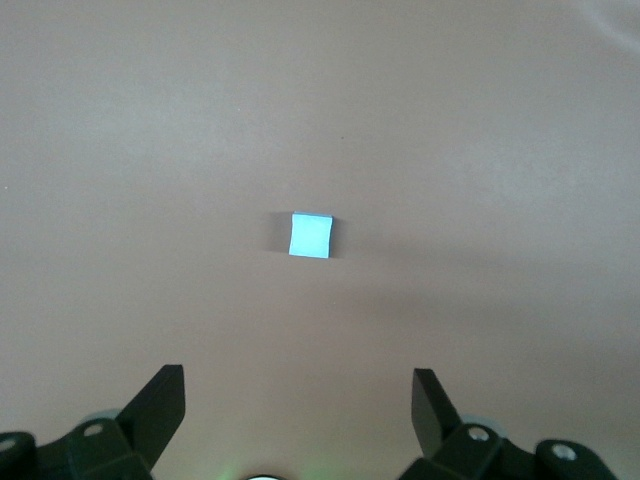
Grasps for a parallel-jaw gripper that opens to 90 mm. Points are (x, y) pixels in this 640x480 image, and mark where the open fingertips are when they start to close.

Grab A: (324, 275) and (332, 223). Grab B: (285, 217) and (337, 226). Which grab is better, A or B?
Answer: B

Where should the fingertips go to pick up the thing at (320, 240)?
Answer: [[285, 231], [334, 236]]

